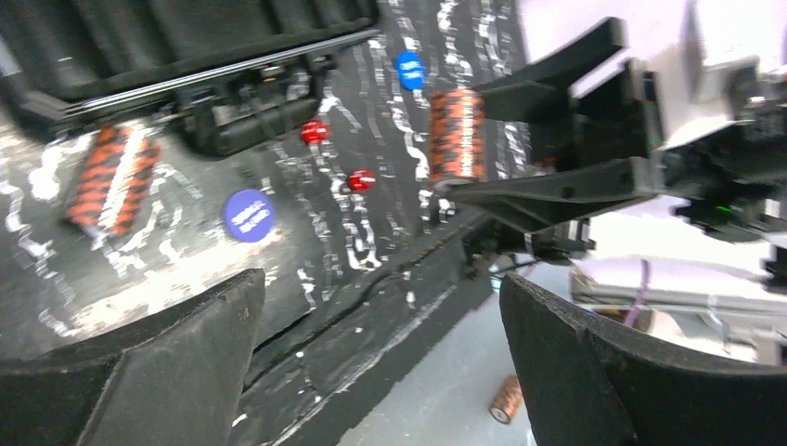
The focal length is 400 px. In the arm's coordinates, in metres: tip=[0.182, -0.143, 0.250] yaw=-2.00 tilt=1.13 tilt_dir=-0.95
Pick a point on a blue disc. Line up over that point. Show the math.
Blue disc: at (250, 217)
Going straight down, the gripper lands at: (166, 255)
Gap right in the picture ≈ 0.068 m
Gap up in the picture ≈ 0.032 m
Picture right, in the arm's axes = (cos(yaw), sin(yaw)) = (cos(-2.00), sin(-2.00)) = (-0.416, -0.909)
Picture up, in the arm's axes = (-sin(yaw), cos(yaw)) = (0.909, -0.416)
Move = gap right * picture right + gap up * picture up = 0.068 * (-0.416, -0.909) + 0.032 * (0.909, -0.416) = (0.001, -0.075) m
Goal = tip + move = (0.182, -0.143) + (0.001, -0.075) = (0.183, -0.218) m
Length of the move = sqrt(0.001^2 + (-0.075)^2) = 0.075 m
Lined up already (within 0.02 m)? 0.075 >= 0.02, so no
